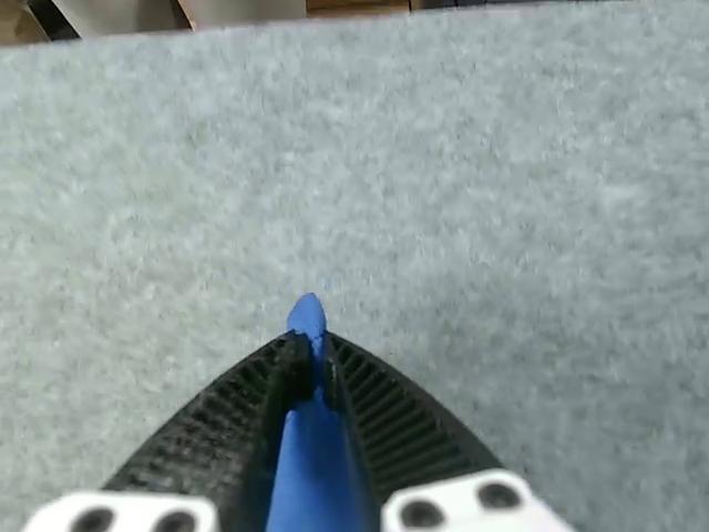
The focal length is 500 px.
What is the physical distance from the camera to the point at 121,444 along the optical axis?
204 millimetres

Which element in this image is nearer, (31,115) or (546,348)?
(546,348)

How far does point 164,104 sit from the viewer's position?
0.864 ft

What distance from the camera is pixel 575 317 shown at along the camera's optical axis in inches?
7.50

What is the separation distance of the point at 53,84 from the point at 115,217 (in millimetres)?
101

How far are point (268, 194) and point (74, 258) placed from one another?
101 mm

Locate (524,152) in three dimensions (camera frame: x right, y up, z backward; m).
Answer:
(0.076, 0.046, -0.216)

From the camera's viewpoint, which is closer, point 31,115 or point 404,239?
point 404,239

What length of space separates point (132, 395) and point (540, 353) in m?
0.17

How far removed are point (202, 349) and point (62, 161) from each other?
13.8 centimetres

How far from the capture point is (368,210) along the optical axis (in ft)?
0.72

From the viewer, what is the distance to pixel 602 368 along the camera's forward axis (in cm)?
18.3

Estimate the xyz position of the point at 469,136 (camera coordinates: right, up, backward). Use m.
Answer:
(0.053, 0.054, -0.220)

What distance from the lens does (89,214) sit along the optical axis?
9.86 inches

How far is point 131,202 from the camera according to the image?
0.25m

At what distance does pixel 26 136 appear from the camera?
277 mm

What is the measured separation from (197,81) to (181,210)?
0.239 ft

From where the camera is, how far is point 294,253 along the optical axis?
219mm

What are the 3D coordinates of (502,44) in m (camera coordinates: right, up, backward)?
(0.071, 0.099, -0.234)

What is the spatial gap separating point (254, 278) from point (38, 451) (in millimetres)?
114
